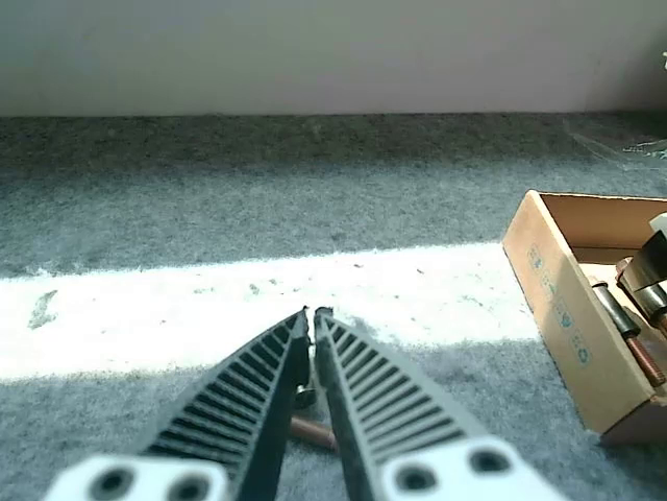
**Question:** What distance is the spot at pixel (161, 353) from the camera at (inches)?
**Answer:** 10.0 in

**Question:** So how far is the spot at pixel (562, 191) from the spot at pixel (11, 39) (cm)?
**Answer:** 46.9 cm

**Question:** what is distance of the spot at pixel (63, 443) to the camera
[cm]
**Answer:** 21.6 cm

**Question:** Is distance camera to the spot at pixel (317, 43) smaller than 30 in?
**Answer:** yes

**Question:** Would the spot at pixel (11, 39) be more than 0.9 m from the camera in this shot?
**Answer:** no

